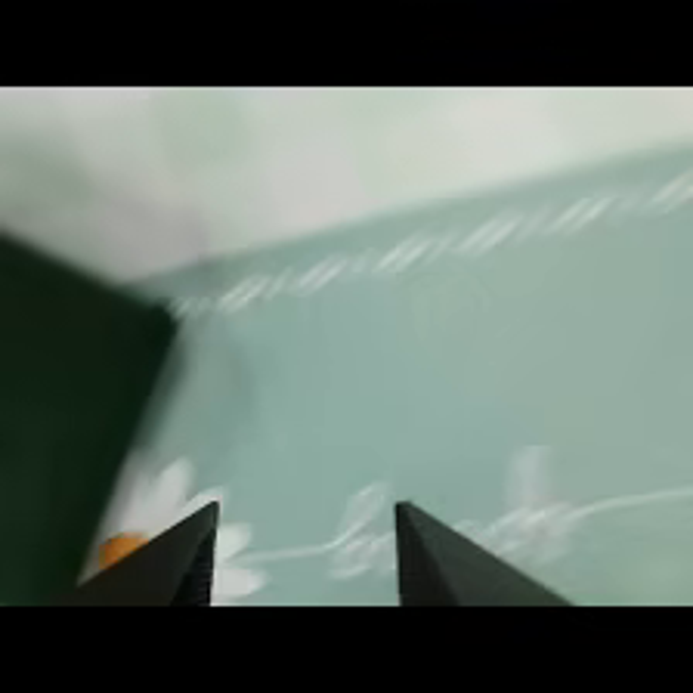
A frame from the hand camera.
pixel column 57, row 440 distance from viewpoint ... 13.2 inches
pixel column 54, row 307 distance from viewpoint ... 13.1 inches
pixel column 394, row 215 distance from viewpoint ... 11.6 inches
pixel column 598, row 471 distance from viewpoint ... 10.8 inches
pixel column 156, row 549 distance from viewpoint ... 6.2 inches
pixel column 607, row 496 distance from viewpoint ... 10.7 inches
